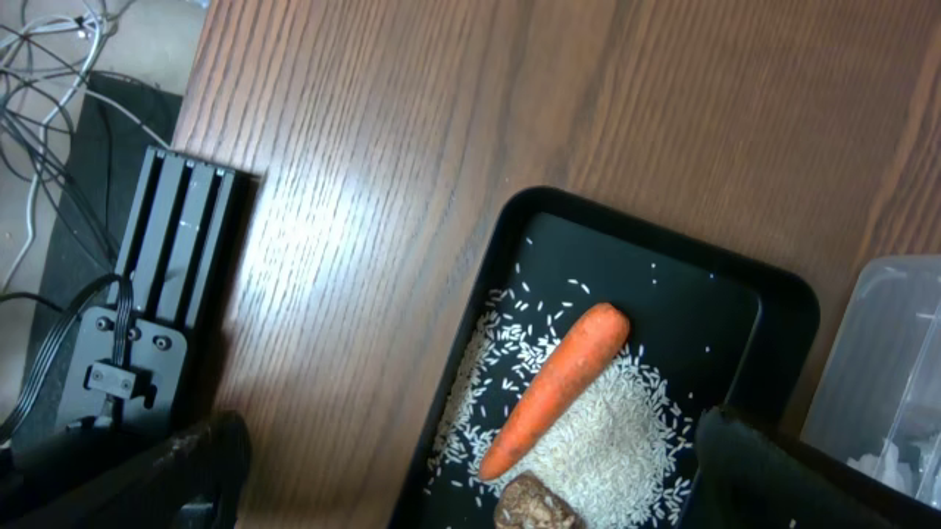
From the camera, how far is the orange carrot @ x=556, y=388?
28.4 centimetres
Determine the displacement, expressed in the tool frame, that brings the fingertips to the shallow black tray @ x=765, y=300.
18.1 centimetres to the right, 7.7 centimetres down, 18.5 centimetres forward
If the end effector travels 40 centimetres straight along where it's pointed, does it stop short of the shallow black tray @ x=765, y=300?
Nope
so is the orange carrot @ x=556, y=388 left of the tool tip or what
Nope
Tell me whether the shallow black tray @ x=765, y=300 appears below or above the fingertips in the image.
Above
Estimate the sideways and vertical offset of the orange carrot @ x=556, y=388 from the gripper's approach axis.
5.0 centimetres to the right, 11.8 centimetres down
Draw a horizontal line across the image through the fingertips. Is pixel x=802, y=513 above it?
Nope
